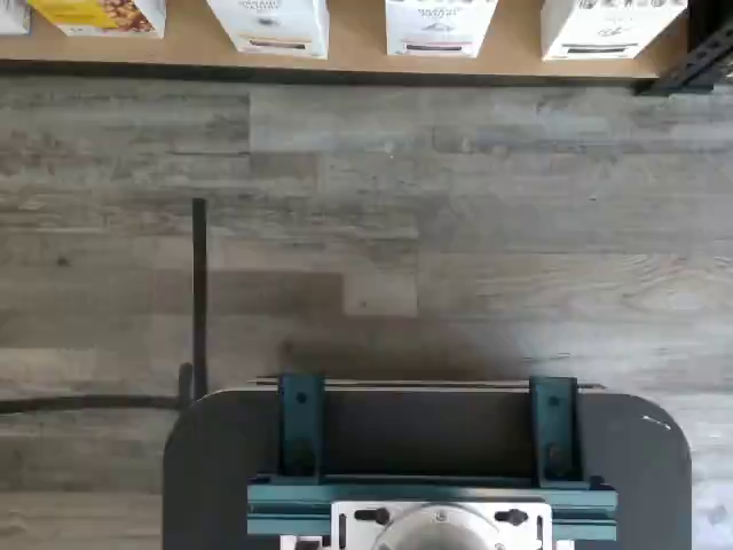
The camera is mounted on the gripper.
The surface at (418, 218) is how far from the camera? Give it in cm. 98.8
Let me know the depth of the orange-striped carton @ (270, 24). Give it in cm. 81.8
Not the pixel distance, the real one: how far is the orange-striped carton @ (270, 24) from the surface at (575, 521)? Give it in cm. 62.9
Report the depth value at the surface at (527, 126). Give it in cm. 98.7
am i right that the surface at (209, 224) is further from camera than the surface at (408, 39)
Reply YES or NO. YES
Identify whichever of the surface at (575, 521) and the surface at (640, 225) lies farther from the camera. surface at (640, 225)
